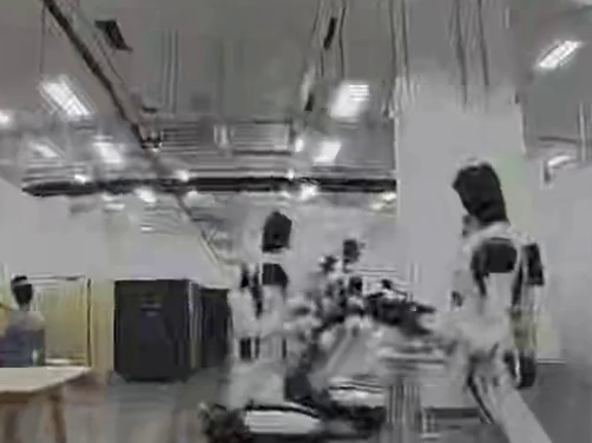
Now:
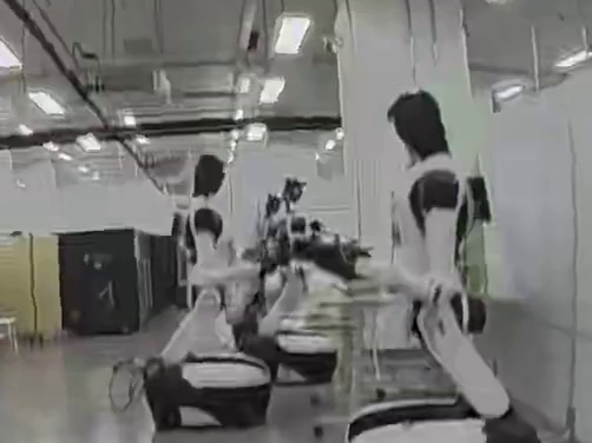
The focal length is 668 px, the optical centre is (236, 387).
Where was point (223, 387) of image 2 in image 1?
[282, 434]
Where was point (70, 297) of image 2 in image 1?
[122, 343]
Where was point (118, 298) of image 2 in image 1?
[171, 346]
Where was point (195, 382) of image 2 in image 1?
[255, 428]
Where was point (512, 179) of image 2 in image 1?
[558, 247]
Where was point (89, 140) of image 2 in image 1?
[144, 192]
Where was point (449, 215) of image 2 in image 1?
[507, 279]
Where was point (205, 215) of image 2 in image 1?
[272, 268]
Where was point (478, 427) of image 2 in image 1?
out of view
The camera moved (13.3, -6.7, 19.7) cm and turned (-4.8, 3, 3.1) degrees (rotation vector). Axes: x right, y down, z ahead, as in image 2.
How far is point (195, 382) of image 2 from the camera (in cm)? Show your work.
Match in image 1: (255, 428)
Lens distortion: small
Corrected for the turn = (255, 428) rotated by (4.8, -3, -3.1) degrees = (221, 372)
Parallax in x = 221 - 195 = 26 px
Pixels from centre = 221 - 236 = -15 px
Depth = (focal length * move right - pixels from centre * move ahead) / parallax = (668 * 13.3 - (-15) * 19.7) / 26 = (8884.4 - (-295.5)) / 26 = 9179.9 / 26 = 353.1 cm
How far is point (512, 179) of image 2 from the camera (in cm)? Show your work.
Match in image 1: (558, 247)
Lens distortion: too large to triangulate
Estimated depth: about 323.6 cm
